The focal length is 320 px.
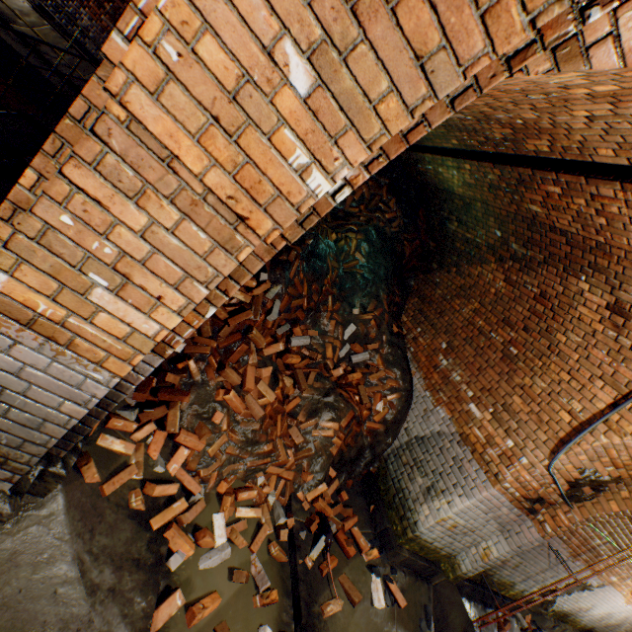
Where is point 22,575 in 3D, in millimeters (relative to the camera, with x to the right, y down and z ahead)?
(-1788, 1577, 1923)

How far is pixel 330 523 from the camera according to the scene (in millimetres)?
4316

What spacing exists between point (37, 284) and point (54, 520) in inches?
73.3

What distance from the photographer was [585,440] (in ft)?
11.8

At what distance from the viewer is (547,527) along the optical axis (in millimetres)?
4484

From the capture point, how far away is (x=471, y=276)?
5758 mm

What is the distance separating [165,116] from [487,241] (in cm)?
540

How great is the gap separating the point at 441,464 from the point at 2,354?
5061 millimetres

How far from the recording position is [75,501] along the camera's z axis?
2285 mm

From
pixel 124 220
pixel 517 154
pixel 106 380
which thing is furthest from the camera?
pixel 517 154

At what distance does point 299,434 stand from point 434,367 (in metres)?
2.82

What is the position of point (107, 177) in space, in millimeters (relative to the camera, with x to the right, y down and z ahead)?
(-740, -491, 1119)

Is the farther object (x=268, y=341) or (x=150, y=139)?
(x=268, y=341)

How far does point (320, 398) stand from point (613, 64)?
431 cm

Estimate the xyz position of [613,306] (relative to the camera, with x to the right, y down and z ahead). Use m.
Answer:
(3.19, -0.10, 3.38)

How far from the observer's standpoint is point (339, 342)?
5410 millimetres

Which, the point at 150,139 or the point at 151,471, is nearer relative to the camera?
the point at 150,139

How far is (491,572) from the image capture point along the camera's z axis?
5.61 m

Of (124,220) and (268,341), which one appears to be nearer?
(124,220)

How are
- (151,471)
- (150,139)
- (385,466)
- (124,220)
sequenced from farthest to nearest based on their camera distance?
(385,466)
(151,471)
(124,220)
(150,139)

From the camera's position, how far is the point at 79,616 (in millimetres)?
2010

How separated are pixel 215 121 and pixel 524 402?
194 inches

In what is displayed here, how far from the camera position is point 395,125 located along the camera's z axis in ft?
3.38
